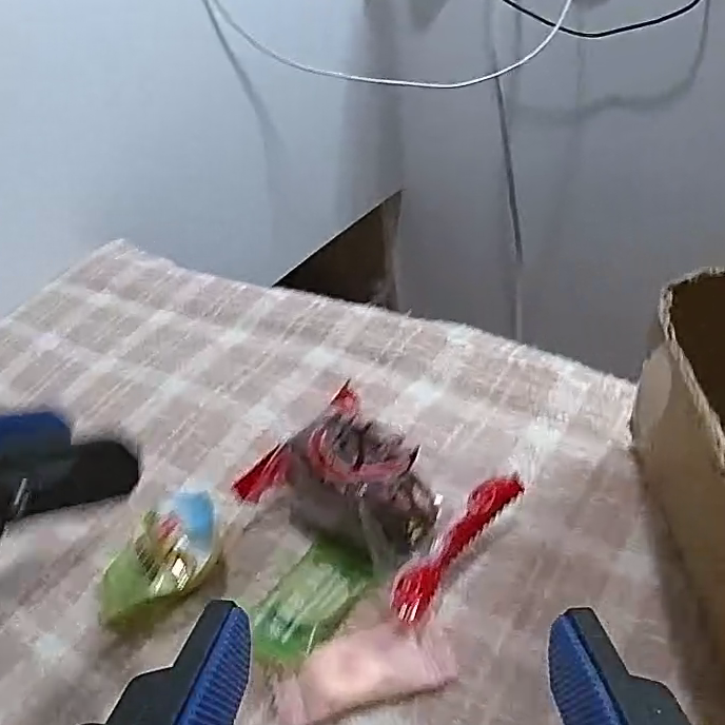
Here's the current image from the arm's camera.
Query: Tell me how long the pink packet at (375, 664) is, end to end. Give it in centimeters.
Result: 4.9
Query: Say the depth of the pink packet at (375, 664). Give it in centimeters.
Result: 16.5
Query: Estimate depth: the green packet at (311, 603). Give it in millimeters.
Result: 181
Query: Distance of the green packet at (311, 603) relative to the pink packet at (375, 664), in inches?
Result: 1.1
